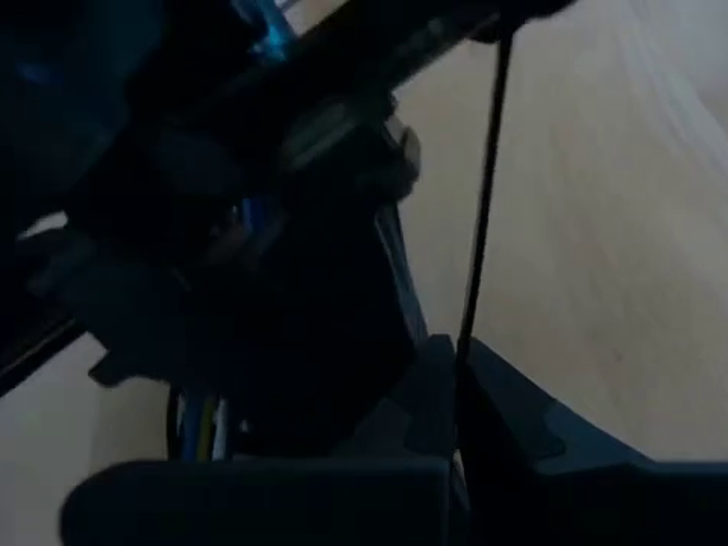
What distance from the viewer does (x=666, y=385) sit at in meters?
0.145

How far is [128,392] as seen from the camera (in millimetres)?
186

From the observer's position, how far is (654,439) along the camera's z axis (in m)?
0.138

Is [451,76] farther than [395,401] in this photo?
Yes

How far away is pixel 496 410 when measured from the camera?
70 millimetres

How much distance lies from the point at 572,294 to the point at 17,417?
20.6cm

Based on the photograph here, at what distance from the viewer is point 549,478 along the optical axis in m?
0.051

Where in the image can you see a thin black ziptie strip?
[483,197]

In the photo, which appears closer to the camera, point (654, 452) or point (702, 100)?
point (654, 452)

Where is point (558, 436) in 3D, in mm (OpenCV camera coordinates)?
(25, 21, 62)

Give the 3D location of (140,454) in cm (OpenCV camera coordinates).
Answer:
(-7.5, 6.1, 17.3)

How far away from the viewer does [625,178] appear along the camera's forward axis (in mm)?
187

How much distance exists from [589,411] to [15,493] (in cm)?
19.1

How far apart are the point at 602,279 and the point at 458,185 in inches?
2.73

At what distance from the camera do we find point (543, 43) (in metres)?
0.237

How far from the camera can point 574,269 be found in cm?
17.2

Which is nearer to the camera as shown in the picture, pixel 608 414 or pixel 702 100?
pixel 608 414

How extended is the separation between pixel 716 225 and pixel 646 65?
0.091 metres
